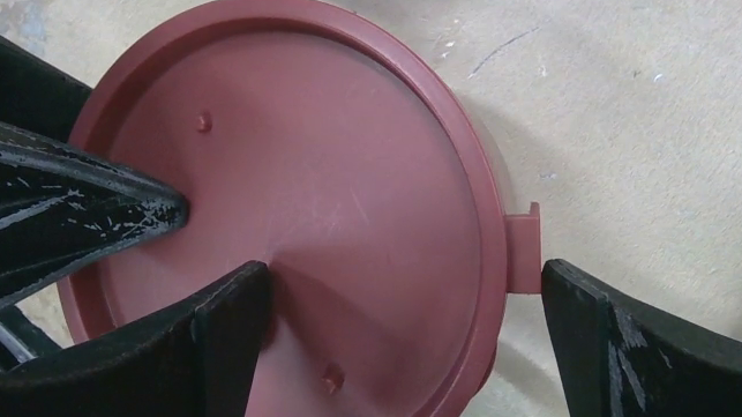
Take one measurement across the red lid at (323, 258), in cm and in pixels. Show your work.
True span ≈ 14.2 cm
Endpoints: (101, 82), (480, 382)
Span in pixels = √((480 − 101)² + (382 − 82)²) = 483 px
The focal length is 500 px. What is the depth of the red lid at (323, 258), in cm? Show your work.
Depth = focal length × true span ÷ span in pixels = 500 × 14.2 ÷ 483 = 14.7 cm
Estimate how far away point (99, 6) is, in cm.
27.1
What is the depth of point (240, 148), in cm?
15.2
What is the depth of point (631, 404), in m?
0.089
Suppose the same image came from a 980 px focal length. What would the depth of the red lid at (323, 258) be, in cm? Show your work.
Depth = focal length × true span ÷ span in pixels = 980 × 14.2 ÷ 483 = 28.8 cm
